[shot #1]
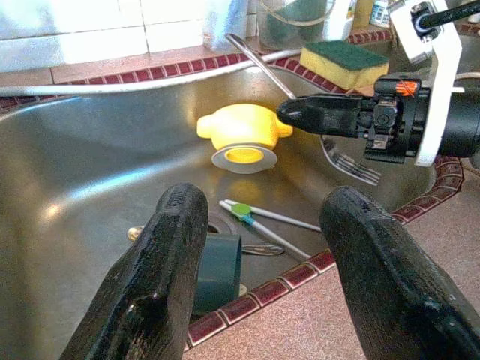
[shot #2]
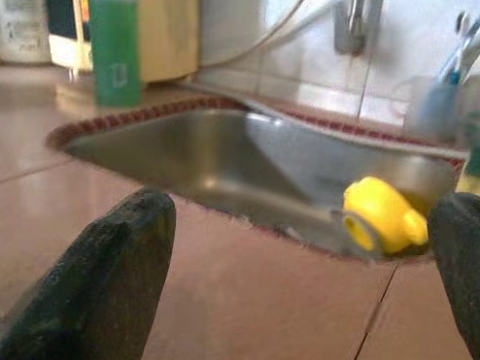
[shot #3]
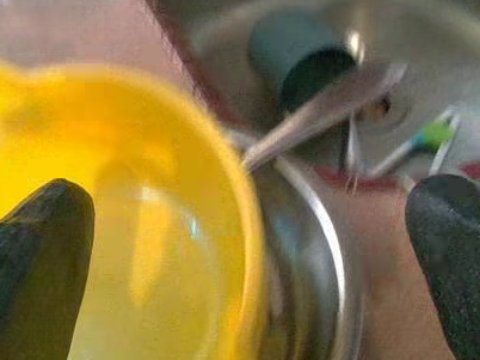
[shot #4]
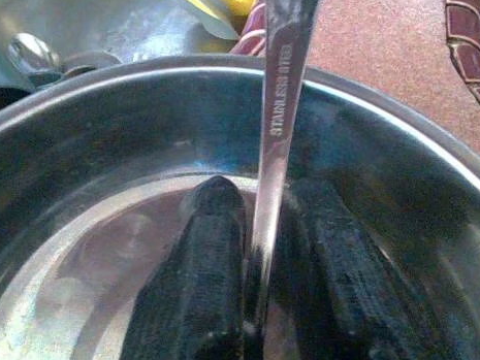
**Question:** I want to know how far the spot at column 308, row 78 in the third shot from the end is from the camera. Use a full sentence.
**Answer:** The distance from the camera to the spot at column 308, row 78 in the third shot from the end is 64 cm.

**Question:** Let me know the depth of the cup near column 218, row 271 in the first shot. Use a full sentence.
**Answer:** Along the camera's viewing axis, the cup near column 218, row 271 in the first shot is 27 cm out.

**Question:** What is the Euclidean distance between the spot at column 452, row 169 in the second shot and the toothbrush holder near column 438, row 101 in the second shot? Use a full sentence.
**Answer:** The vector from the spot at column 452, row 169 in the second shot to the toothbrush holder near column 438, row 101 in the second shot has a length of 10 cm.

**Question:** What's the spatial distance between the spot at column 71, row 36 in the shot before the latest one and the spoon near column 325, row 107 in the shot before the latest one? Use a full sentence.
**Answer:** The spot at column 71, row 36 in the shot before the latest one and the spoon near column 325, row 107 in the shot before the latest one are 20 cm apart.

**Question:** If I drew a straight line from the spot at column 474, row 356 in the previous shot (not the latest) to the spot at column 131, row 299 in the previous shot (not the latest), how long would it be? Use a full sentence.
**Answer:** The spot at column 131, row 299 in the previous shot (not the latest) lies at a distance from the spot at column 474, row 356 in the previous shot (not the latest) of about 10 cm.

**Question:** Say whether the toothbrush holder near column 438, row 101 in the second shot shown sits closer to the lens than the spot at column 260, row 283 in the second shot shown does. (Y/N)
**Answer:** N

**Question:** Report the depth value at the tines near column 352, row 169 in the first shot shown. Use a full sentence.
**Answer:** The tines near column 352, row 169 in the first shot shown lies at roughly 30 cm from the camera.

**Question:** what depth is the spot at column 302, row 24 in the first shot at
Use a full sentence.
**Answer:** Relative to the camera, the spot at column 302, row 24 in the first shot sits at a depth of 41 cm.

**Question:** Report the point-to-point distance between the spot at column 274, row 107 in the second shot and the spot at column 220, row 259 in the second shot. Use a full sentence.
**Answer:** The real-world distance between the spot at column 274, row 107 in the second shot and the spot at column 220, row 259 in the second shot is approximately 43 cm.

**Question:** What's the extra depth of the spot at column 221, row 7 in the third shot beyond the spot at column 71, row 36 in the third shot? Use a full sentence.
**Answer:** Along the optical axis, the spot at column 221, row 7 in the third shot is offset behind the spot at column 71, row 36 in the third shot by 22 cm.

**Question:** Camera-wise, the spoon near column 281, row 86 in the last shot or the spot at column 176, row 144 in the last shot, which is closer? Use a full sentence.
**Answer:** Checking the spoon near column 281, row 86 in the last shot against the spot at column 176, row 144 in the last shot, the one with less depth is the spoon near column 281, row 86 in the last shot.

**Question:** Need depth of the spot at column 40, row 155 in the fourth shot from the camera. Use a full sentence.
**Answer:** The distance between the camera and the spot at column 40, row 155 in the fourth shot comes out to 11 cm.

